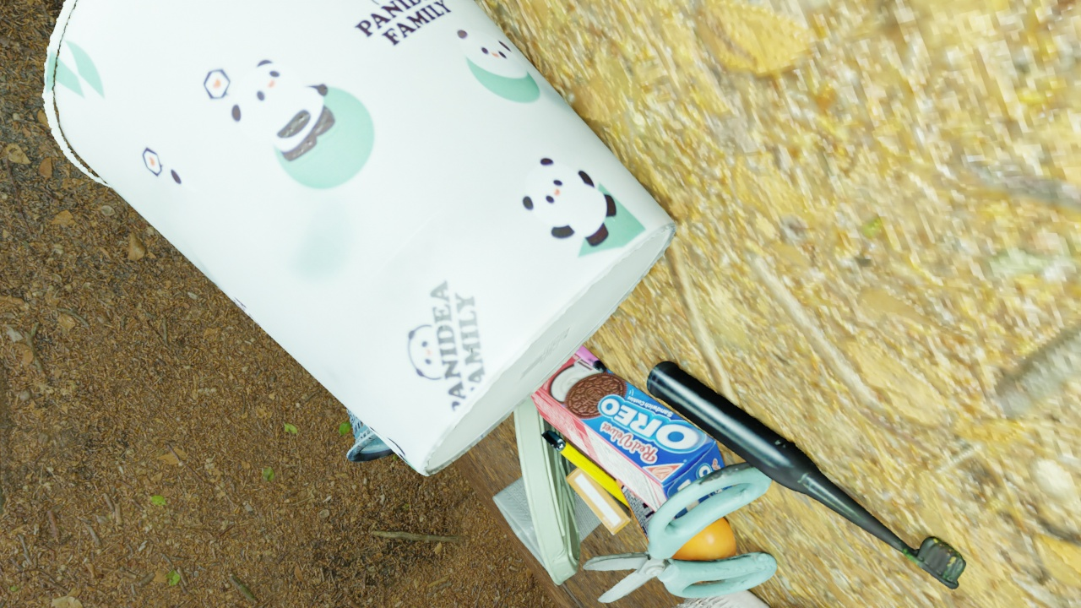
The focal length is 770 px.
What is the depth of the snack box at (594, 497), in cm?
85.5
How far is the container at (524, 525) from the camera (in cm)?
97.6
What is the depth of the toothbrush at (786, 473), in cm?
44.6
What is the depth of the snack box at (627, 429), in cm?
63.1
